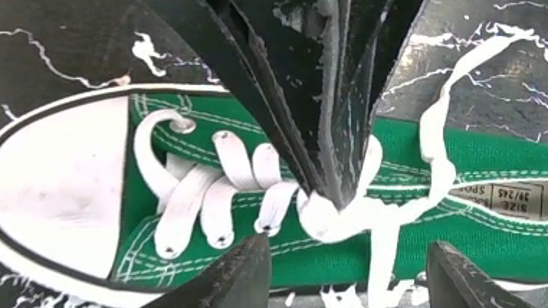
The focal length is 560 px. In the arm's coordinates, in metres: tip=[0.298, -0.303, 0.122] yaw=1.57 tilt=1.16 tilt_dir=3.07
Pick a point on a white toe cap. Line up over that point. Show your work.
White toe cap: pixel (51, 195)
Going straight down, the gripper lands at: (320, 282)
Offset right in the picture ≈ -0.099 m
Offset up in the picture ≈ 0.026 m
Picture right, in the arm's axes = (cos(yaw), sin(yaw)) = (cos(1.57), sin(1.57)) = (0.001, 1.000)
Picture up, in the arm's axes = (-sin(yaw), cos(yaw)) = (-1.000, 0.001)
Move = offset right * picture right + offset up * picture up = -0.099 * (0.001, 1.000) + 0.026 * (-1.000, 0.001) = (-0.026, -0.099) m
Target = tip + move = (0.298, -0.303) + (-0.026, -0.099) = (0.272, -0.402) m
Distance to move = sqrt((-0.026)^2 + (-0.099)^2) = 0.102 m
Lined up to begin with (within 0.02 m)? 0.102 >= 0.02, so no
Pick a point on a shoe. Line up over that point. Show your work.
Shoe: pixel (108, 195)
Going straight down, the gripper lands at: (320, 282)
Offset right in the picture ≈ -0.079 m
Offset up in the picture ≈ 0.027 m
Picture right, in the arm's axes = (cos(yaw), sin(yaw)) = (cos(1.57), sin(1.57)) = (0.001, 1.000)
Picture up, in the arm's axes = (-sin(yaw), cos(yaw)) = (-1.000, 0.001)
Move = offset right * picture right + offset up * picture up = -0.079 * (0.001, 1.000) + 0.027 * (-1.000, 0.001) = (-0.027, -0.079) m
Target = tip + move = (0.298, -0.303) + (-0.027, -0.079) = (0.271, -0.382) m
Distance to move = sqrt((-0.027)^2 + (-0.079)^2) = 0.083 m
Lined up to begin with (within 0.02 m)? 0.083 >= 0.02, so no
